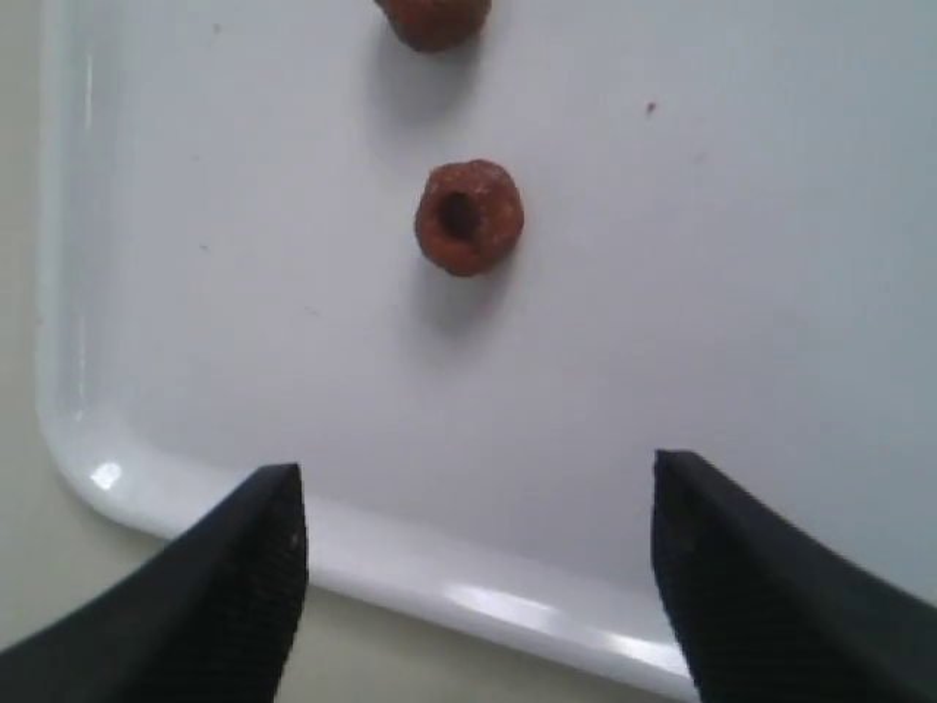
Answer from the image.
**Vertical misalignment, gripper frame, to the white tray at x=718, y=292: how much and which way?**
Move 2.1 cm up.

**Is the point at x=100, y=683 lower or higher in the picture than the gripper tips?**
The point at x=100, y=683 is lower in the picture.

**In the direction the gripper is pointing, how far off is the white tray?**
Roughly 5.1 cm ahead of the tips.

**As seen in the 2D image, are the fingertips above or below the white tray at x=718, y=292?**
In the 2D image, the fingertips are below the white tray at x=718, y=292.

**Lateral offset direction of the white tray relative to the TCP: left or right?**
Hmm, right.

